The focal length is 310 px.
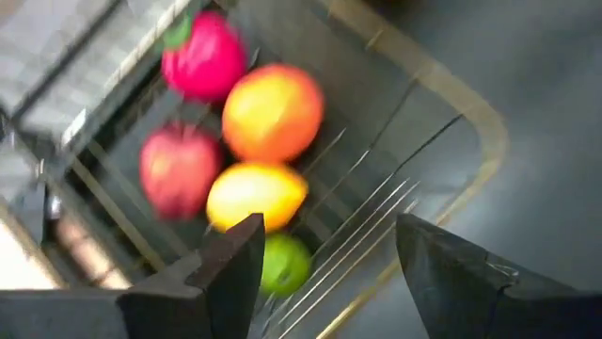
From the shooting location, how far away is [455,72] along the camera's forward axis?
26.5 centimetres

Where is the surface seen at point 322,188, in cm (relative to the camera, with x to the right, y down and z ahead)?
(1.7, 1.5, 27.6)

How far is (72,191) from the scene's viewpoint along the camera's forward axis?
0.996ft

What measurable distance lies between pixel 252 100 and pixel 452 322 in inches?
7.31

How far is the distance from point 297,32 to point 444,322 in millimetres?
282

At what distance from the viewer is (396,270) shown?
25.9cm

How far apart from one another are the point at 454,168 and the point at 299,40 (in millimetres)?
185

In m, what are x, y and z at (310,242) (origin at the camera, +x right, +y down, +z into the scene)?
(0.006, 0.063, 0.273)

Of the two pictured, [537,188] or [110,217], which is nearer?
[537,188]

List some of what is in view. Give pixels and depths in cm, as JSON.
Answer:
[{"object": "lemon", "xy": [257, 194], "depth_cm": 23.0}, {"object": "green fruit", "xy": [285, 264], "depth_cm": 22.7}]

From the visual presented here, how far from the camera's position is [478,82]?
10.28 inches

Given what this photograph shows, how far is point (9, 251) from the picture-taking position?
304 millimetres

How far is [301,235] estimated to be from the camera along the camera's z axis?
0.275m

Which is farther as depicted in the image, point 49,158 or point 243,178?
point 49,158

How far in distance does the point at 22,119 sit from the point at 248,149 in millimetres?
260

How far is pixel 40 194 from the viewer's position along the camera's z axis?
0.301 meters

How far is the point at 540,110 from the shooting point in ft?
0.822

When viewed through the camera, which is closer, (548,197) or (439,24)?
(548,197)
